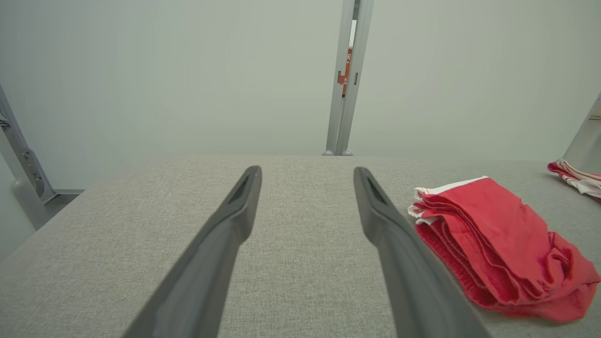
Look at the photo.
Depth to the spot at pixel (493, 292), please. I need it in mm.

185 mm

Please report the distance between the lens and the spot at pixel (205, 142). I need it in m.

0.744 m

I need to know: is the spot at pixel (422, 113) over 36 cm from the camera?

yes

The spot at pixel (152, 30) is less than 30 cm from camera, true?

no

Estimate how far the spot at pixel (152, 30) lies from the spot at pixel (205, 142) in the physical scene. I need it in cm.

33.5 cm

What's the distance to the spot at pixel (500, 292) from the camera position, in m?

0.183 m

